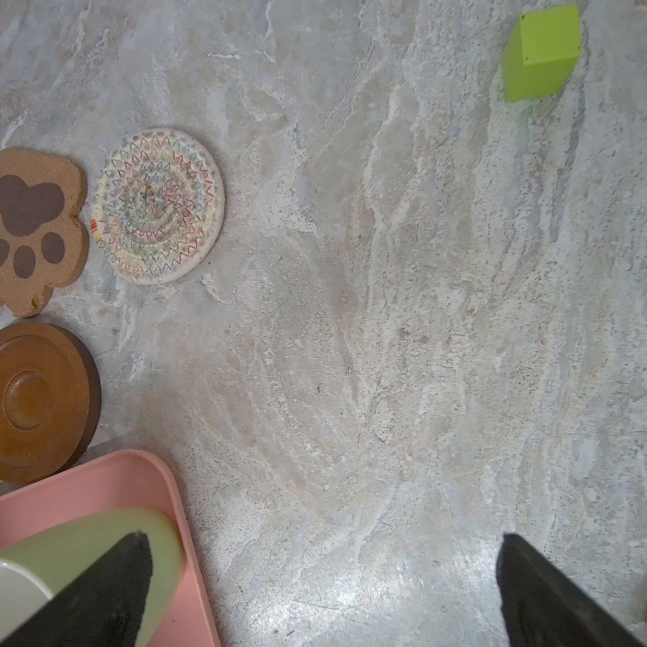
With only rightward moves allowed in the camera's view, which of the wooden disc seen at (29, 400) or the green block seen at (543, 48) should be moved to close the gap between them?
the wooden disc
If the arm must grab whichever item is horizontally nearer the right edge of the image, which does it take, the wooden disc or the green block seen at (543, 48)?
the green block
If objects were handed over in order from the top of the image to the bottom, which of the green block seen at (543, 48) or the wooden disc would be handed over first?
the green block
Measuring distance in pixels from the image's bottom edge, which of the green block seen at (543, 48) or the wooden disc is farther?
the green block
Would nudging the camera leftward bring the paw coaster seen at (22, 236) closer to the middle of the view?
yes
